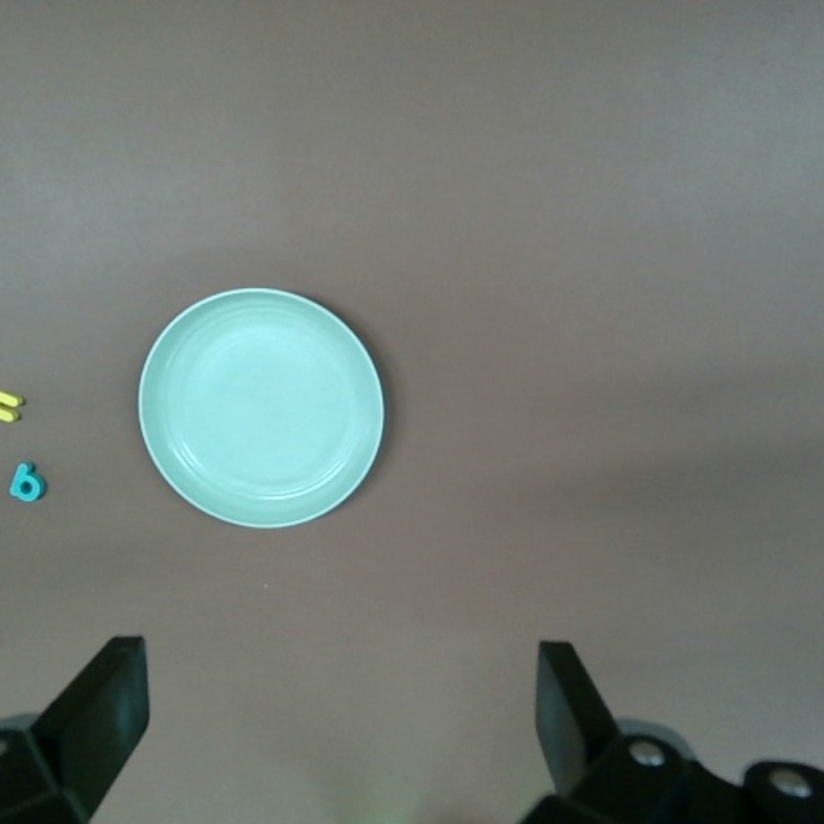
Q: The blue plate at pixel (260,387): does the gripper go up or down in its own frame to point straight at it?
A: up
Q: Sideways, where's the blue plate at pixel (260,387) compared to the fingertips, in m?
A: left by 0.096 m
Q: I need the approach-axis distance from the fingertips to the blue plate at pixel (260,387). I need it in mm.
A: 398 mm
